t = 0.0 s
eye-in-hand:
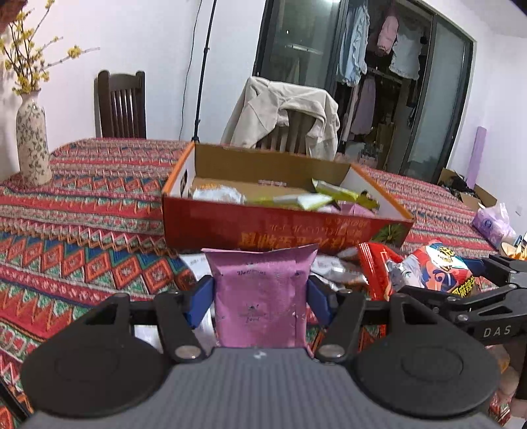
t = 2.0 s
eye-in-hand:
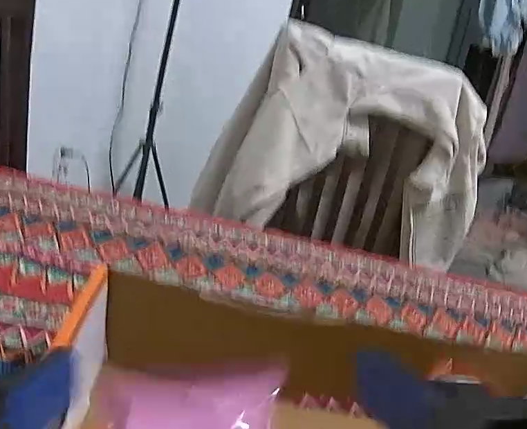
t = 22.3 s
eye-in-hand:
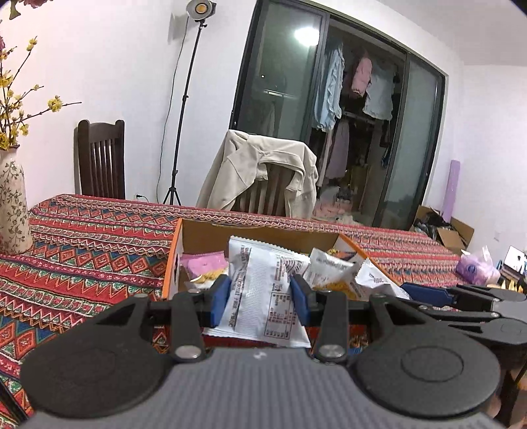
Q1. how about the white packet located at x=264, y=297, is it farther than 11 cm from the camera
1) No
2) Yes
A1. 2) Yes

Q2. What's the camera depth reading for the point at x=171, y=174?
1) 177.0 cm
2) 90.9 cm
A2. 1) 177.0 cm

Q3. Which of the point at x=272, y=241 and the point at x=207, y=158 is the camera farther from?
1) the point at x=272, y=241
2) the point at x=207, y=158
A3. 2) the point at x=207, y=158

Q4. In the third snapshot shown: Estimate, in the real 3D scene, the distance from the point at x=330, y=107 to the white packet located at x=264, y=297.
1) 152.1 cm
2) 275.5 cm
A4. 2) 275.5 cm

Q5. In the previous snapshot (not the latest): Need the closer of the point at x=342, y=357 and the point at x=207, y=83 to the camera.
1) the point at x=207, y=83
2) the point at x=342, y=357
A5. 2) the point at x=342, y=357

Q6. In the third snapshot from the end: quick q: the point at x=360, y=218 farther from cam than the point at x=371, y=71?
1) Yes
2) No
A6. 2) No

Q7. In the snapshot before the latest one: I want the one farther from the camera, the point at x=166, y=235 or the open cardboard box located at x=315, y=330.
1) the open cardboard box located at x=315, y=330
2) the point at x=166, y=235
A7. 2) the point at x=166, y=235

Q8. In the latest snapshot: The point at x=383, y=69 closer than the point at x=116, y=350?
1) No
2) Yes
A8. 1) No

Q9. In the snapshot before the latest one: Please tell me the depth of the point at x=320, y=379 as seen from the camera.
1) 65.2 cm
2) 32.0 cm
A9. 2) 32.0 cm

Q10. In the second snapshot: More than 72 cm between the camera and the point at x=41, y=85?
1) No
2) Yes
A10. 2) Yes

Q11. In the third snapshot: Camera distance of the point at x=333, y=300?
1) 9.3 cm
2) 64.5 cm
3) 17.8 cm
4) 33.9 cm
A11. 1) 9.3 cm

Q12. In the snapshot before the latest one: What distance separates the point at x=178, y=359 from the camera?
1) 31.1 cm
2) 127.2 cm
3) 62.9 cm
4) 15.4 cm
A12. 1) 31.1 cm

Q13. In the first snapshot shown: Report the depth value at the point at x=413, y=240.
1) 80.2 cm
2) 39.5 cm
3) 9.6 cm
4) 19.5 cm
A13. 2) 39.5 cm

